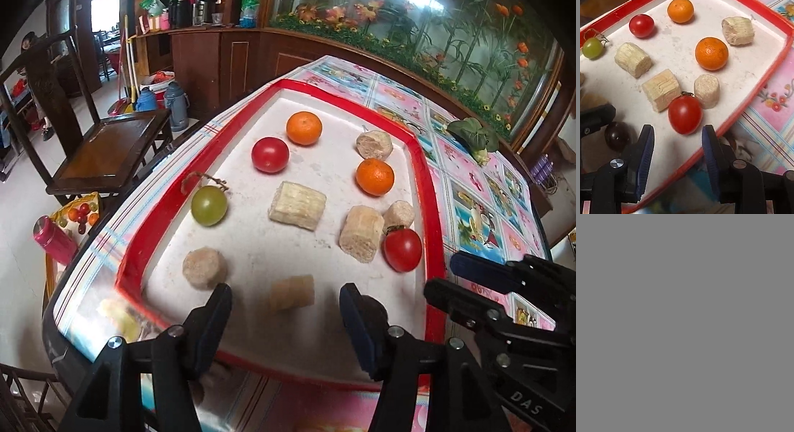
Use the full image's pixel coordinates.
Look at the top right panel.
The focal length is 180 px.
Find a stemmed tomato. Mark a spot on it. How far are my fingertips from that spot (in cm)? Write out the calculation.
Where the fingertips would meet: pixel (676, 132), depth ~ 12.9 cm
Stemmed tomato: pixel (685, 114), depth ~ 13.8 cm
Forward = object depth - fingertip depth = 13.8 - 12.9 = 0.9 cm
Right of the fingertips ~ 0.7 cm
Down from the fingertips ~ -1.2 cm
Distance = sqrt(forward**2 + right**2 + down**2) = sqrt(0.9**2 + 0.7**2 + (-1.2)**2) = 1.7 cm
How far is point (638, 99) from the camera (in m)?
0.18
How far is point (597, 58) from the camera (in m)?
0.21
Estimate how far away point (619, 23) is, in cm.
23.6
